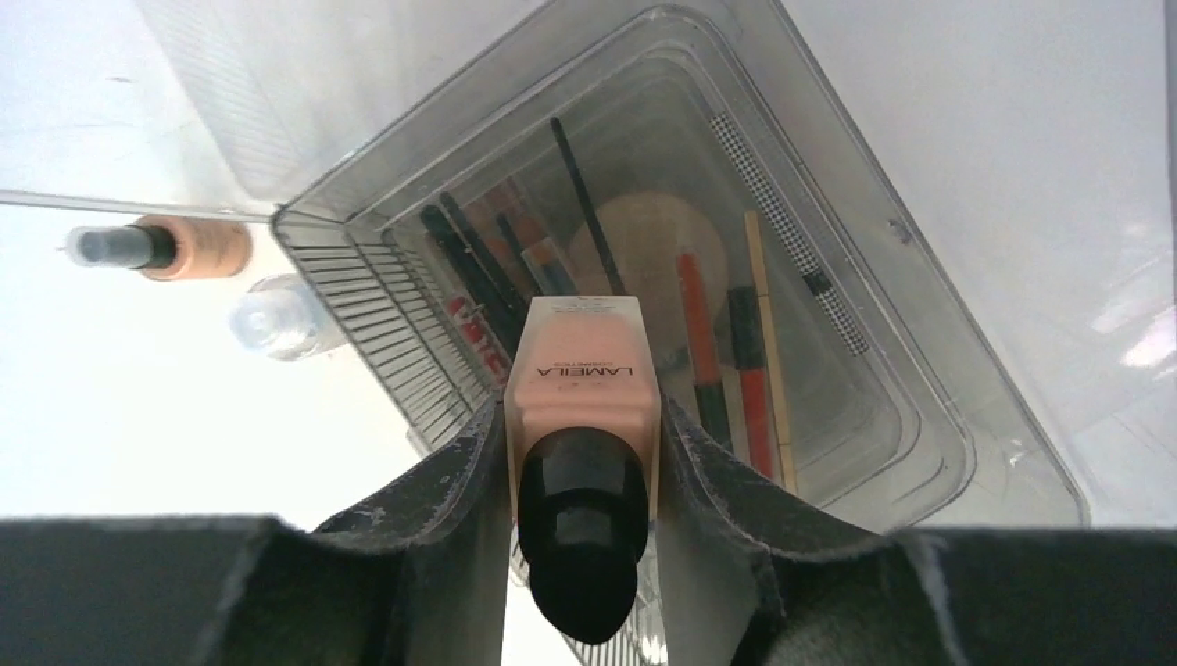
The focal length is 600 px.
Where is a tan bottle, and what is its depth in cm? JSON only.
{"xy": [178, 249], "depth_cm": 31.2}
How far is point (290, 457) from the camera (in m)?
0.382
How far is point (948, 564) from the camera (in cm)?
3.2
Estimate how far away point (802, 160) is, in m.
0.335
